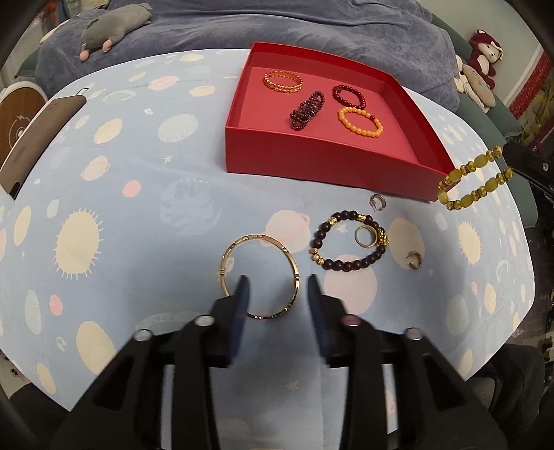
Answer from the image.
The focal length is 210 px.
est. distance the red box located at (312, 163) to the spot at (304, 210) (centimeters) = 4.0
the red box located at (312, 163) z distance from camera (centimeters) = 16.5
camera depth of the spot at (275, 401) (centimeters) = 11.1
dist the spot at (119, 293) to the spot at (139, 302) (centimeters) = 2.0
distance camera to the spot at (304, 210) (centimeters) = 17.5
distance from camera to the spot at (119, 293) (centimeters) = 12.4
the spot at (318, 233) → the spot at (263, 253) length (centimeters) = 4.6
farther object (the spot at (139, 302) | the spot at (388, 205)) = spot at (388, 205)
